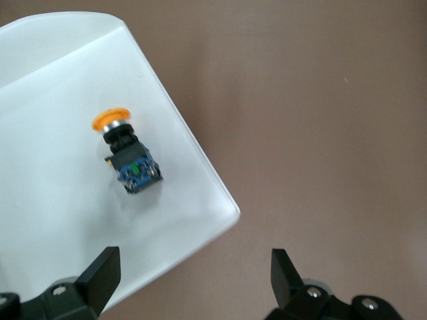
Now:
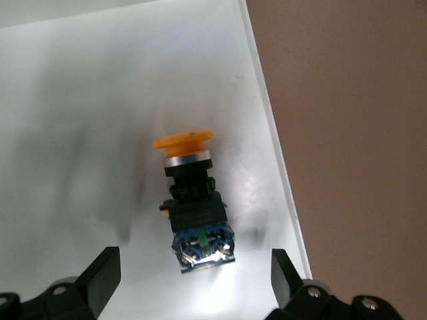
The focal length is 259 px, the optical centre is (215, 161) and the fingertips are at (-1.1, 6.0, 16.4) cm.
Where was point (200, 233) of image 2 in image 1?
[132, 166]
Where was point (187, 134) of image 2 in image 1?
[106, 111]
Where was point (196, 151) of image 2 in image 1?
[116, 120]
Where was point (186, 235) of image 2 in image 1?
[124, 169]
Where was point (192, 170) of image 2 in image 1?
[116, 130]
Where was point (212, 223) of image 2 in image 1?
[137, 157]
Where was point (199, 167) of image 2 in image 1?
[120, 127]
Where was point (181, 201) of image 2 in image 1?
[115, 151]
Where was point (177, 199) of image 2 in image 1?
[114, 152]
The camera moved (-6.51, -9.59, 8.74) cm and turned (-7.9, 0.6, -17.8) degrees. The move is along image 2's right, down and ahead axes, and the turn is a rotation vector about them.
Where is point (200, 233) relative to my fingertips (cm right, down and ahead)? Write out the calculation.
Match in image 1: (132, 166)
Lens distortion: small
With the camera's turn undone = (132, 166) rotated by (7.9, -0.6, 17.8) degrees = (136, 104)
Parallax in y = 104 − 233 = -129 px
Pixels from centre = 104 − 161 = -57 px
Depth = (focal length × move down − pixels from centre × move ahead) ÷ parallax = (259 × (-9.59) − (-57) × 8.74) ÷ (-129) = (-2483.81 − (-498.18)) ÷ (-129) = -1985.63 ÷ (-129) = 15.4 cm
Right of the camera = (x − centre x) × depth ÷ focal length = (200 − 215) × 15.4 ÷ 259 = -0.9 cm
Down from the camera = (y − centre y) × depth ÷ focal length = (233 − 161) × 15.4 ÷ 259 = 4.3 cm
From the fingertips = (right, down, depth) − fingertips = (-0.9, 4.3, 15.4) − (-1.1, 6.0, 16.4) = (0.2, -1.7, -1.0) cm
Is that point where the fingertips would close? maybe
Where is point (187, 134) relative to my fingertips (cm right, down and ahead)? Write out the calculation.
Match in image 1: (106, 111)
Lens distortion: small
With the camera's turn undone = (106, 111) rotated by (7.9, -0.6, 17.8) degrees = (125, 39)
Parallax in y = 39 − 134 = -95 px
Pixels from centre = 39 − 161 = -122 px
Depth = (focal length × move down − pixels from centre × move ahead) ÷ parallax = (259 × (-9.59) − (-122) × 8.74) ÷ (-95) = (-2483.81 − (-1066.28)) ÷ (-95) = -1417.53 ÷ (-95) = 14.9 cm
Right of the camera = (x − centre x) × depth ÷ focal length = (187 − 215) × 14.9 ÷ 259 = -1.6 cm
Down from the camera = (y − centre y) × depth ÷ focal length = (134 − 161) × 14.9 ÷ 259 = -1.6 cm
From the fingertips = (right, down, depth) − fingertips = (-1.6, -1.6, 14.9) − (-1.1, 6.0, 16.4) = (-0.5, -7.6, -1.5) cm
Is that point where the fingertips would close? no
